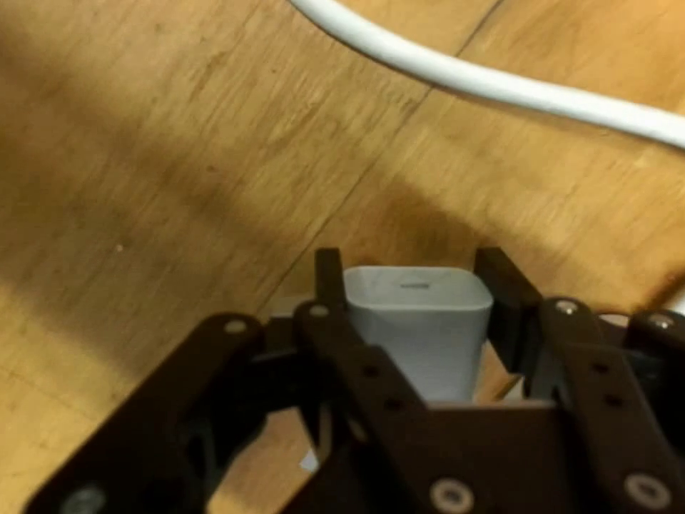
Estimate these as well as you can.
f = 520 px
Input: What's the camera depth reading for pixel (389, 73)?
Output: Approximately 185 mm.
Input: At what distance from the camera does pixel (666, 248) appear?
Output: Approximately 212 mm.
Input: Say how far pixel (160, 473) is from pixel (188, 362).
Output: Approximately 27 mm.
